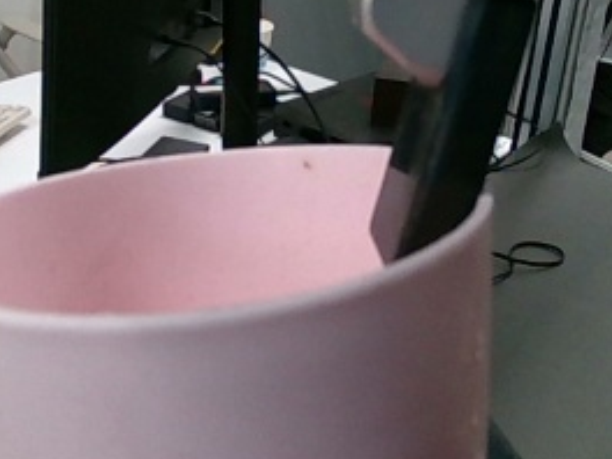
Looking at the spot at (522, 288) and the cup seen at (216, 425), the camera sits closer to the cup seen at (216, 425).
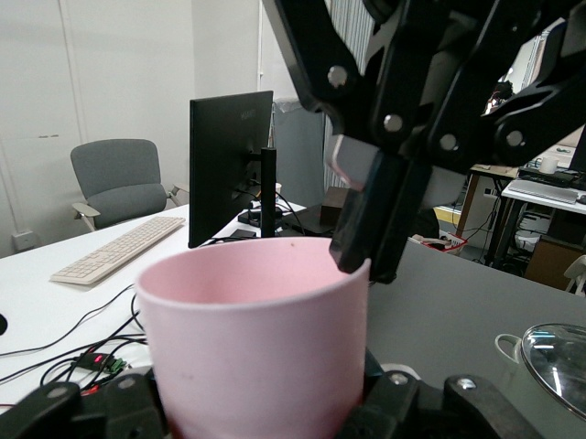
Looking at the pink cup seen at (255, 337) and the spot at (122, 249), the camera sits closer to the pink cup seen at (255, 337).
